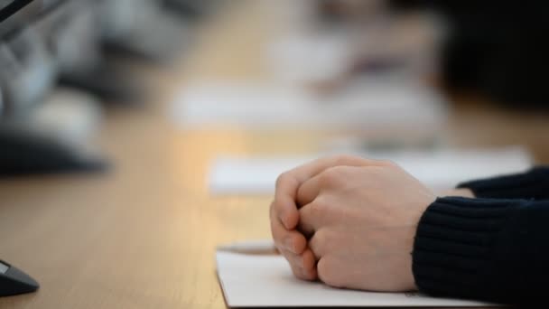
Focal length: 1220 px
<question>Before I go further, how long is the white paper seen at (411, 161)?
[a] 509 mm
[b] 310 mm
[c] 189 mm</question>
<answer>b</answer>
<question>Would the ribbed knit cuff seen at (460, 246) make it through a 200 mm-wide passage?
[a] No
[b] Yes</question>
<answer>b</answer>
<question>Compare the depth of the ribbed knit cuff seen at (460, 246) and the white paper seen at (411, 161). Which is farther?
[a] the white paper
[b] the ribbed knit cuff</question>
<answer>a</answer>
